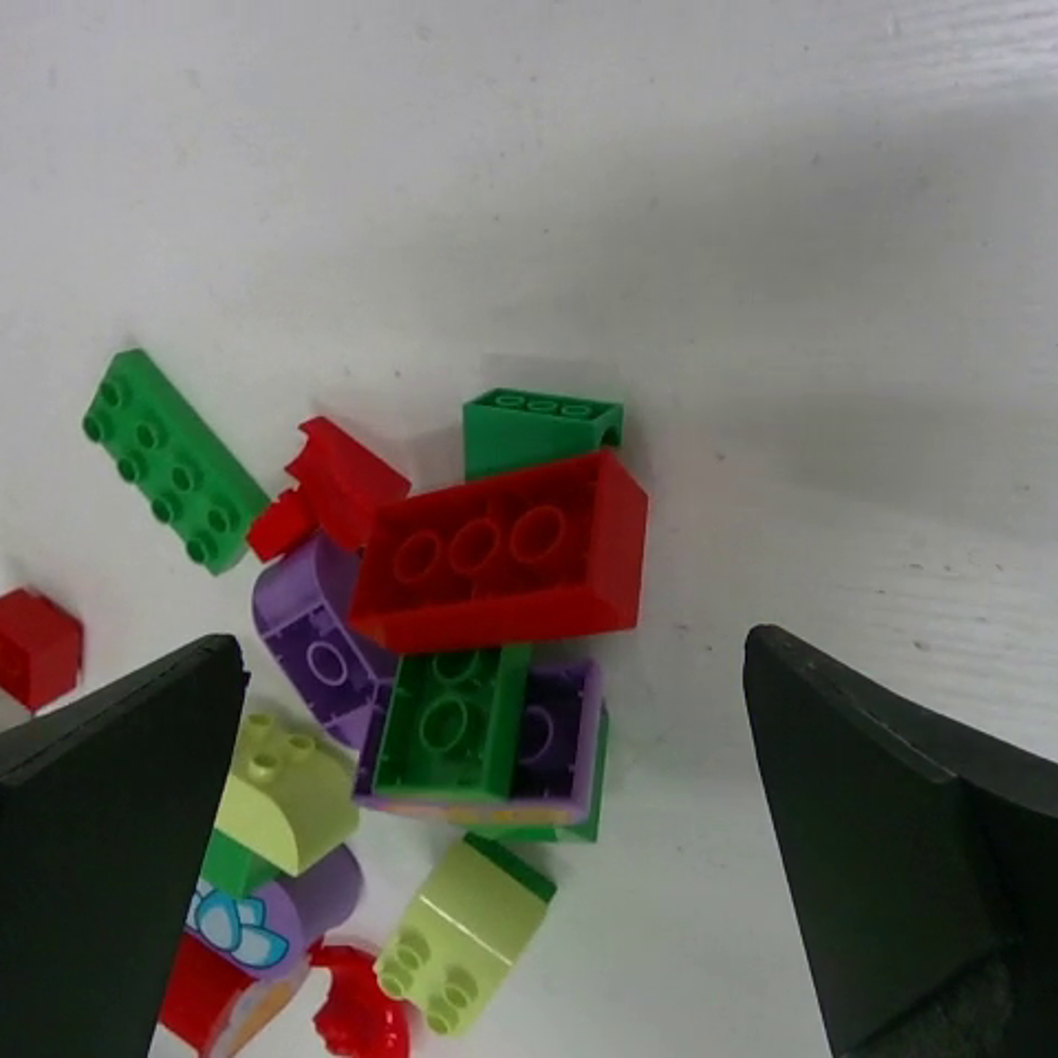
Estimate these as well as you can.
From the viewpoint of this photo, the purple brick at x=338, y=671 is 23.6 centimeters away.
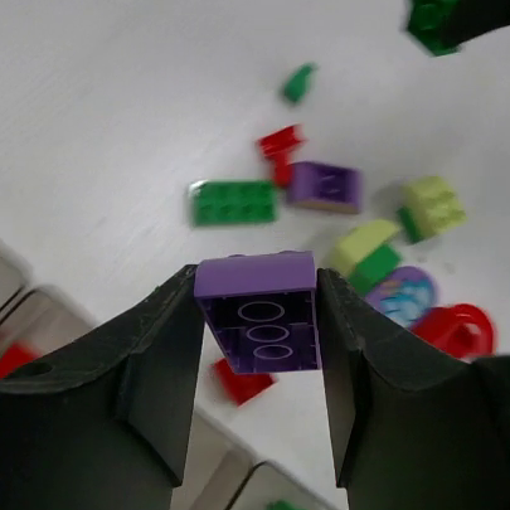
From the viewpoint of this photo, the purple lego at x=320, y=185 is 37.7 centimeters away.
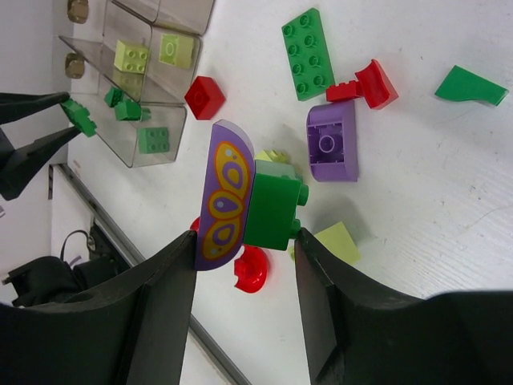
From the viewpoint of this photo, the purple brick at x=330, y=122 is 23.3 centimeters away.
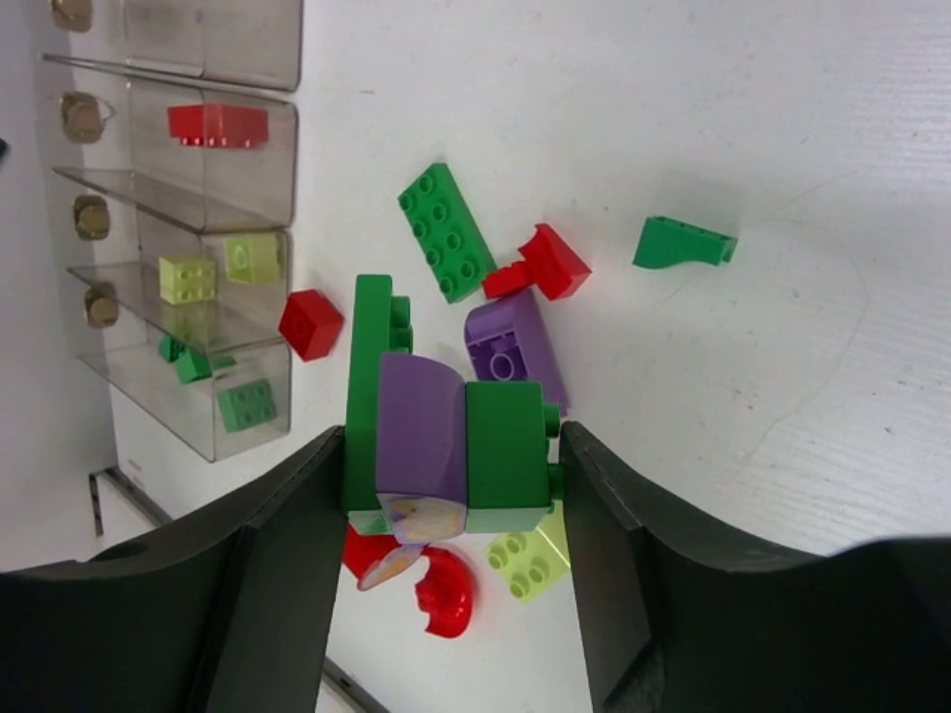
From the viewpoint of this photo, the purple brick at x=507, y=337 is 27.0 centimeters away.
